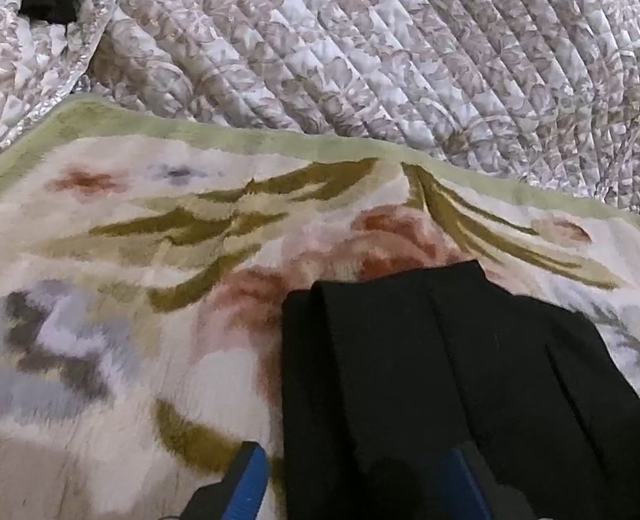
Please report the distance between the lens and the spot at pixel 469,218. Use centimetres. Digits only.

36.7

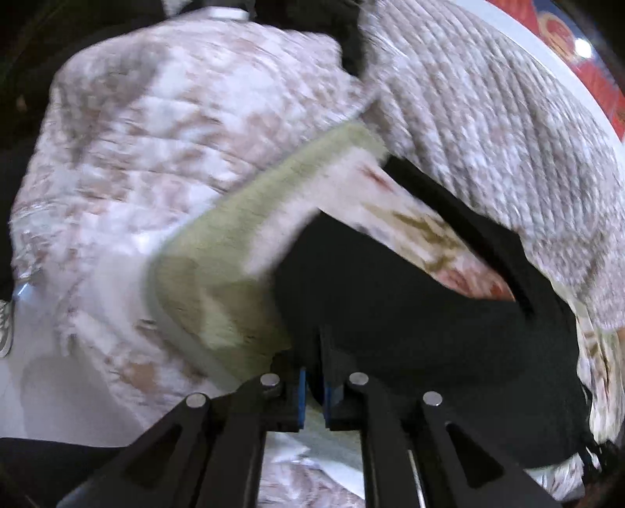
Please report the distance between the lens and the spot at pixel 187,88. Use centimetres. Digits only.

12.5

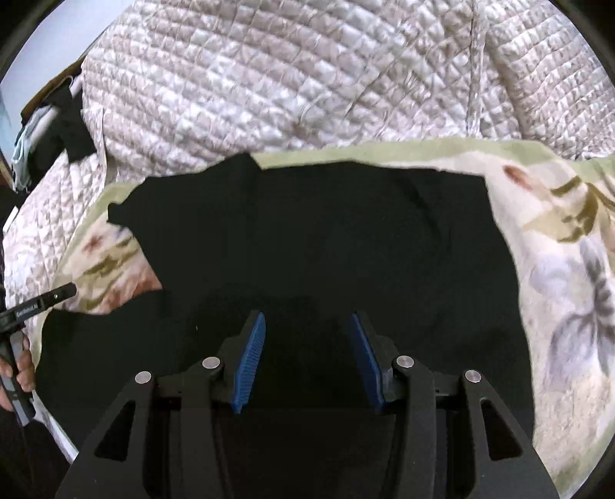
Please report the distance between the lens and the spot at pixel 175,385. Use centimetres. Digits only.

6.6

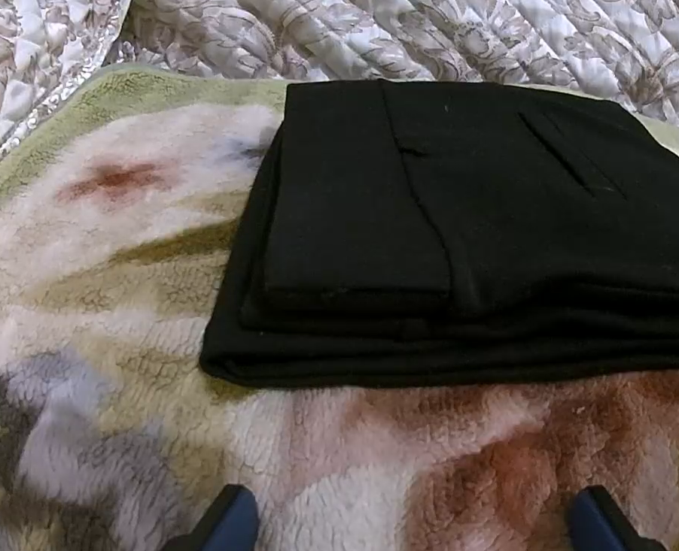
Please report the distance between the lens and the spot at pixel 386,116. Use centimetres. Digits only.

20.7

